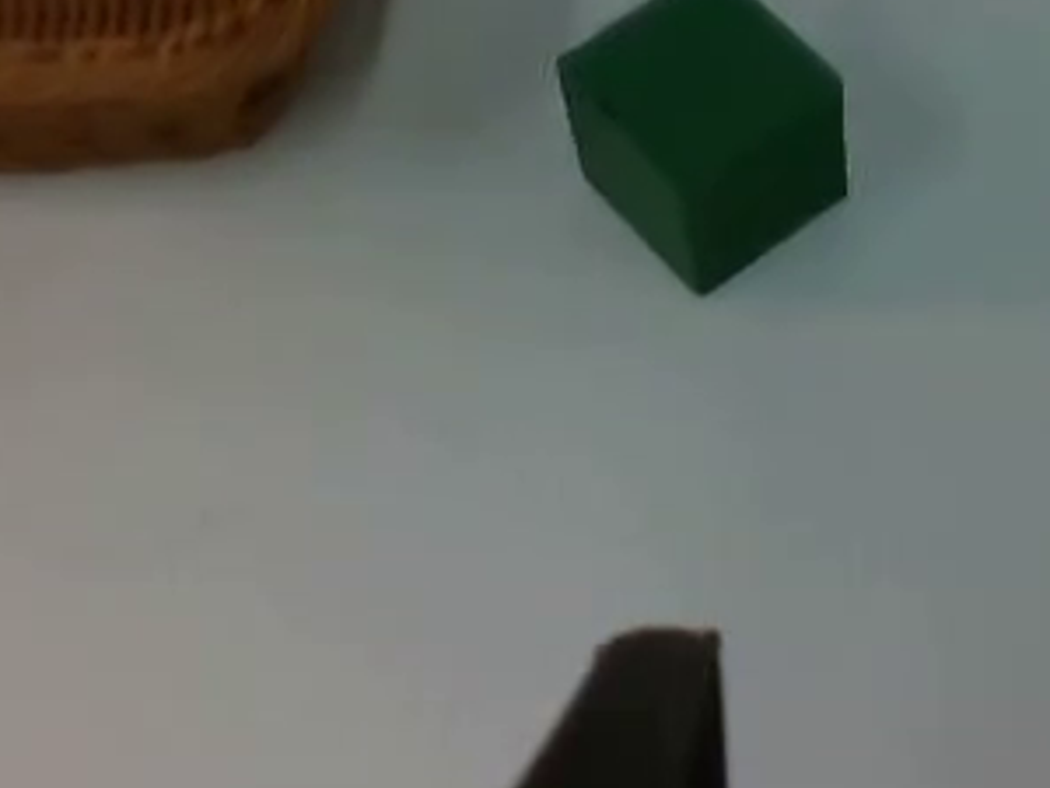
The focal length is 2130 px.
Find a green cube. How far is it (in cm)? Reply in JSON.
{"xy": [701, 106], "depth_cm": 50.0}
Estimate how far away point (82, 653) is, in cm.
47.9
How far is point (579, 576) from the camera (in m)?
0.485
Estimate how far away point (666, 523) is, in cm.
49.2
